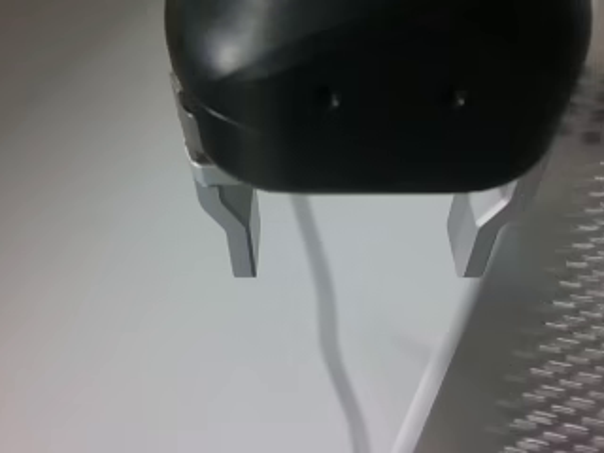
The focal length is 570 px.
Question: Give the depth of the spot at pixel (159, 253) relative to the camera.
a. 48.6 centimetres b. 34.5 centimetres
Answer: a

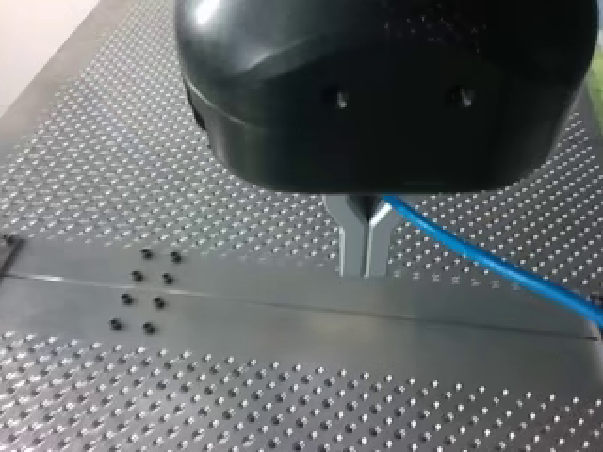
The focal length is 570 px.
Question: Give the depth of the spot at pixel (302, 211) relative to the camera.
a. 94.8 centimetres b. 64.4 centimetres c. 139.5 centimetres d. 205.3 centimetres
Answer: b

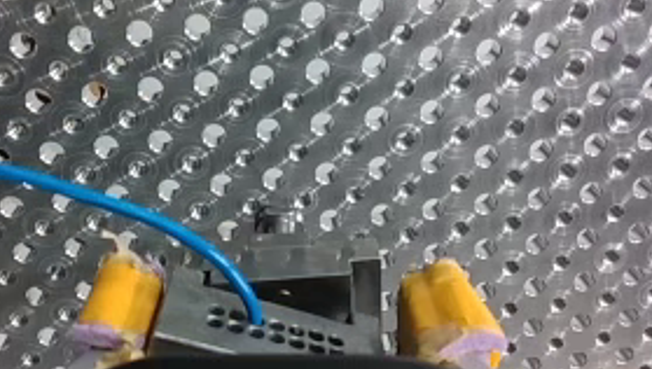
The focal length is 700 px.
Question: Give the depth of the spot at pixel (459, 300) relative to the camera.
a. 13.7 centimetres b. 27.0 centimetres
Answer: a

